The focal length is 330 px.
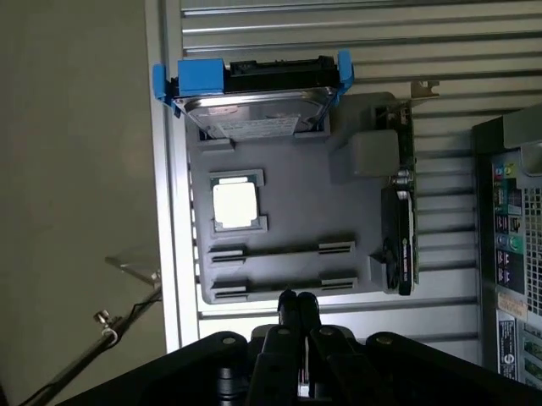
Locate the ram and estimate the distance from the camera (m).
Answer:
(407, 241), 0.272 m

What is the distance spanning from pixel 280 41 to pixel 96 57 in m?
1.141

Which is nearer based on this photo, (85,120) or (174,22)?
(174,22)

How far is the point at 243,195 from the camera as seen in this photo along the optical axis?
1.078 feet

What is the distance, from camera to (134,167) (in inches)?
47.93

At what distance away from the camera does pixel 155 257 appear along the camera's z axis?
122.0 centimetres

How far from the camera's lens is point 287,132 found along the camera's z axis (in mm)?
304

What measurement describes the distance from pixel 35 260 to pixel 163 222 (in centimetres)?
118.7

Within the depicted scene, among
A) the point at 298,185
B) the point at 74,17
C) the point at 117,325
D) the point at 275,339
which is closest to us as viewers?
the point at 275,339

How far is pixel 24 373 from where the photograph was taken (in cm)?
125.1

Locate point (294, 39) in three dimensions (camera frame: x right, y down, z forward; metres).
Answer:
(0.025, -0.177, 0.349)

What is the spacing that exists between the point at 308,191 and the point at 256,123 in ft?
0.358

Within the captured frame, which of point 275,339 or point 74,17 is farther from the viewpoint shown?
point 74,17

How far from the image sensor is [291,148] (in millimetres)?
340

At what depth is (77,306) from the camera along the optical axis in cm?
123.4

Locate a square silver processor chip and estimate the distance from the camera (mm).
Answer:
(235, 205), 329 mm

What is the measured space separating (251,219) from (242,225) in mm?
11

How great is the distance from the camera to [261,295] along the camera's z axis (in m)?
0.341

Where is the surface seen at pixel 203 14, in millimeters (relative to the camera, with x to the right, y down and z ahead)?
(-71, -204, 351)
